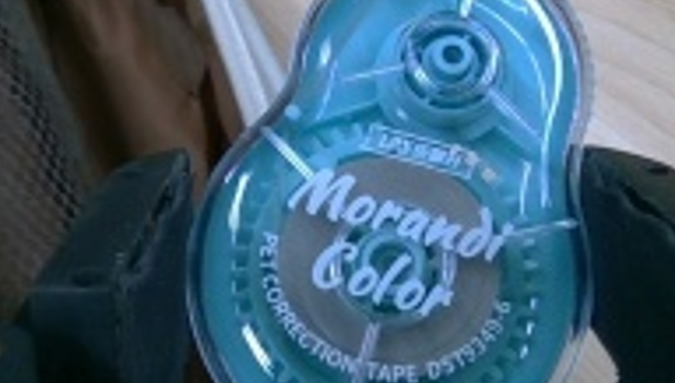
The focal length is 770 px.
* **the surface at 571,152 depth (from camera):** 9 cm
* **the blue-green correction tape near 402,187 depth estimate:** 9 cm
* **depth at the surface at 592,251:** 9 cm
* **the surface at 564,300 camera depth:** 9 cm
